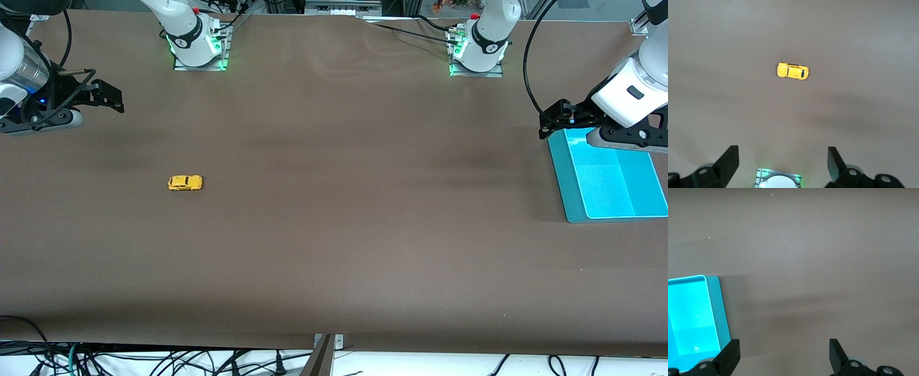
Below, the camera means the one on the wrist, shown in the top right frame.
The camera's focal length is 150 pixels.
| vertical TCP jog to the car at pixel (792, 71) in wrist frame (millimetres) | up 96 |
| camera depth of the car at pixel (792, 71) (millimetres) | 493 |
